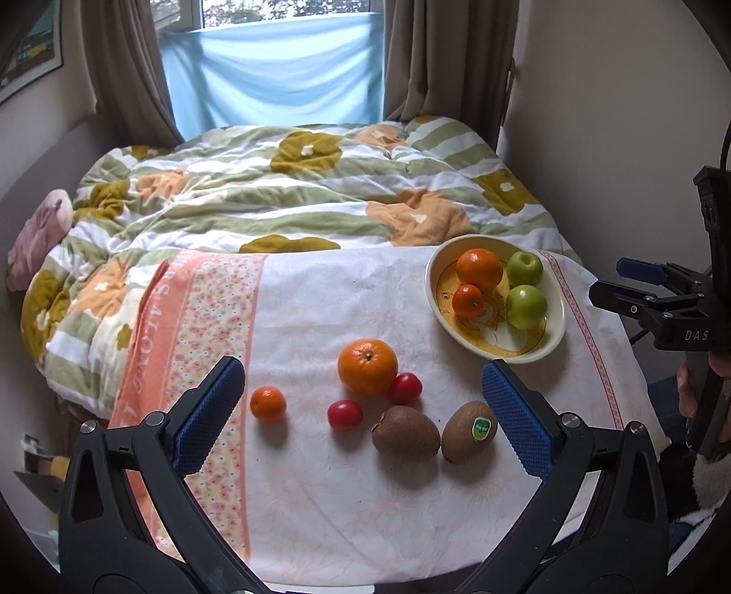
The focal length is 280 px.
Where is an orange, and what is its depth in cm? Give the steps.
Location: (366, 363)
Edge pixels: (337, 366), (397, 366)
Apparent size = 397 − 337 = 60 px
Physical size ≈ 5.6 cm
Distance from the camera = focal length × physical size / apparent size = 280 × 5.6 / 60 = 26.1 cm
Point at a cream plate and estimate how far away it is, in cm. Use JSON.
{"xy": [488, 335], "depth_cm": 31.0}
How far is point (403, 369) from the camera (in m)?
0.29
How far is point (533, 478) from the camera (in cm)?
20.0
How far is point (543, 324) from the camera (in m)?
0.32
